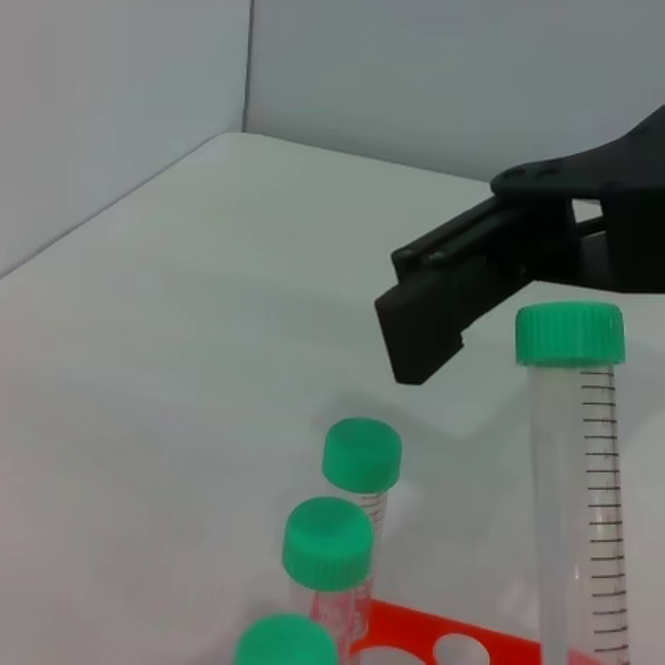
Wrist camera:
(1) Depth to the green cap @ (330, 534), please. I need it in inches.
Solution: Roughly 8.6 inches.
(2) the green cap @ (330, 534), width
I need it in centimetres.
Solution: Looks like 2.0 centimetres.
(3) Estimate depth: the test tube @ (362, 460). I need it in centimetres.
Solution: The test tube @ (362, 460) sits about 24.8 centimetres away.
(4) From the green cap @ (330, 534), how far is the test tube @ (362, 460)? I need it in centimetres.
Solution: Close to 3.2 centimetres.
